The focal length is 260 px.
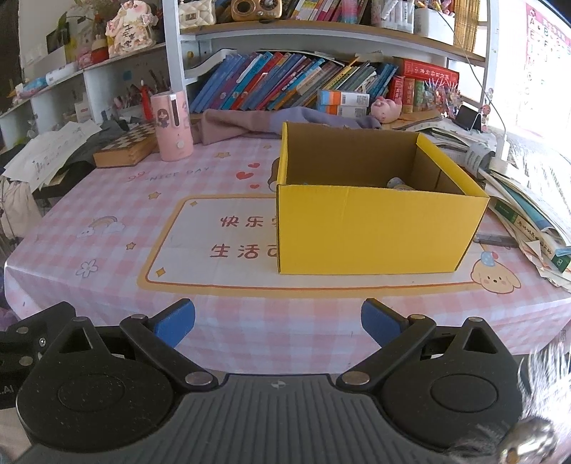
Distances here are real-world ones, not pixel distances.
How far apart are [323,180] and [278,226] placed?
204mm

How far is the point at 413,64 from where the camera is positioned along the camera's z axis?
0.634 meters

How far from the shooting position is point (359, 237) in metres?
0.273

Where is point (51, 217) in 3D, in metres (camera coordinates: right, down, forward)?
(-0.500, -0.046, 0.436)

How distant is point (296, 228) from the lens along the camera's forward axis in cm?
27.0

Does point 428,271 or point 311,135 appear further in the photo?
point 311,135

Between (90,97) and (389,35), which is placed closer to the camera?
(389,35)

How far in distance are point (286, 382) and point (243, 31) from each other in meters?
0.836

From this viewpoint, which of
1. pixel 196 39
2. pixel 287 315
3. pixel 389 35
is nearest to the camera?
pixel 287 315

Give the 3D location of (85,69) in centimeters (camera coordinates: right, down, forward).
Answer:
(-70.0, -62.0, 64.3)

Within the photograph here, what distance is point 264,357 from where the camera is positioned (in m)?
0.314

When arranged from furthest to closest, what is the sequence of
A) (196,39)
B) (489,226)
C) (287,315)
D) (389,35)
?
(196,39)
(389,35)
(489,226)
(287,315)

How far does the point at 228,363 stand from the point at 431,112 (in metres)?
0.791

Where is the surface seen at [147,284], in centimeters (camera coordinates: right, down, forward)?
(-16.1, 5.8, 30.4)

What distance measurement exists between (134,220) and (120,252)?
0.079m

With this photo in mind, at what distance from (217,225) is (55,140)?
32.63 inches

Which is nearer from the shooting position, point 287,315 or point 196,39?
point 287,315

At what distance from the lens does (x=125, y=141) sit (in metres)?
0.609

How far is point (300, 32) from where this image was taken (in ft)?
2.072

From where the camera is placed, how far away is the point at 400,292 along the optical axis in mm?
287

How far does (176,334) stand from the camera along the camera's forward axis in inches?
4.05

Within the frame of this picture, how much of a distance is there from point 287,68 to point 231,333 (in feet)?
2.425

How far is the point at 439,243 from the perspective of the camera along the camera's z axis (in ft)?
0.893
